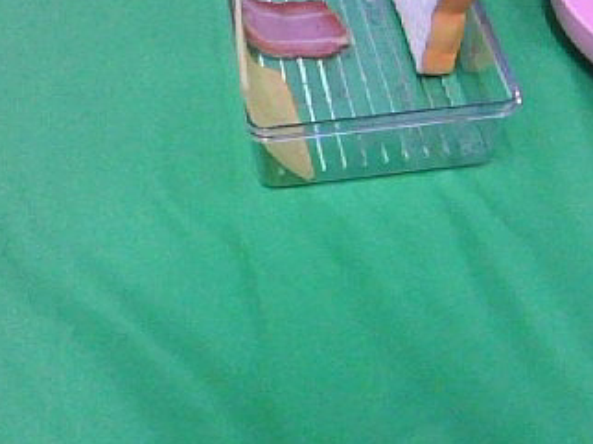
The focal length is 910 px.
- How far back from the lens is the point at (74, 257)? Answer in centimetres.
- ~43.7 centimetres
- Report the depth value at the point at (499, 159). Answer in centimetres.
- ~47.6 centimetres
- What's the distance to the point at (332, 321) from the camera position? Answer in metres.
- ~0.416 metres
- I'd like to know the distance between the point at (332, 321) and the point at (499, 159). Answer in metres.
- ~0.134 metres
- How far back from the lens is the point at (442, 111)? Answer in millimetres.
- ~433 millimetres
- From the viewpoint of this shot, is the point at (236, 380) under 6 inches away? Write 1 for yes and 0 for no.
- 0
